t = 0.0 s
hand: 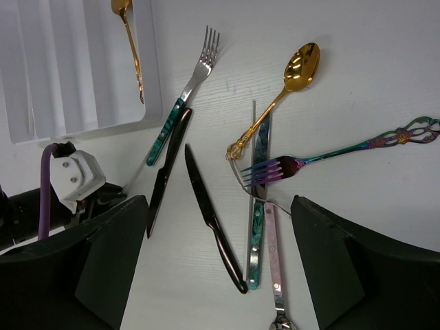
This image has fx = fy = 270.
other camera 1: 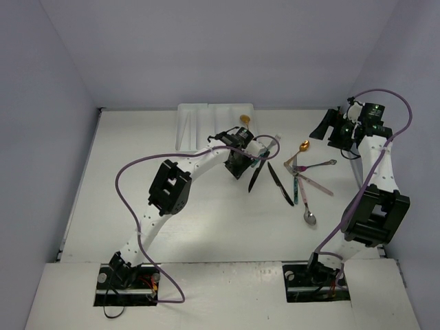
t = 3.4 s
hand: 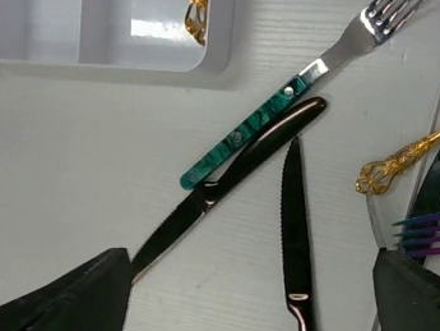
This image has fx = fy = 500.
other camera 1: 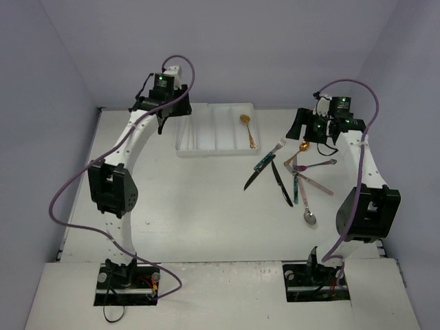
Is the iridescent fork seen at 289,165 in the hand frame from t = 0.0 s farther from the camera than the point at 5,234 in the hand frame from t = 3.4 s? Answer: no
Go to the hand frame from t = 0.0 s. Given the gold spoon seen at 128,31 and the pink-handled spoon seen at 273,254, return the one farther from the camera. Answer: gold spoon
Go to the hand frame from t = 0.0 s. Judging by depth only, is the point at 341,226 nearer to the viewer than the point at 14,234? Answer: yes
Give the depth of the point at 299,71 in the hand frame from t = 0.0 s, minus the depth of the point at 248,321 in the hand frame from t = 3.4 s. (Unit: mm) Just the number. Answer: -70
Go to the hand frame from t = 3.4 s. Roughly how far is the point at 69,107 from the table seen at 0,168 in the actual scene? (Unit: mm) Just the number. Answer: 92
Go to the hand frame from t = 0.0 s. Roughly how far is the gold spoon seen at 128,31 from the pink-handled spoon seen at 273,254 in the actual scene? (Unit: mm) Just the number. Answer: 376
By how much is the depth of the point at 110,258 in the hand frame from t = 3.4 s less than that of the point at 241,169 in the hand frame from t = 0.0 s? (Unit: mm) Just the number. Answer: 215
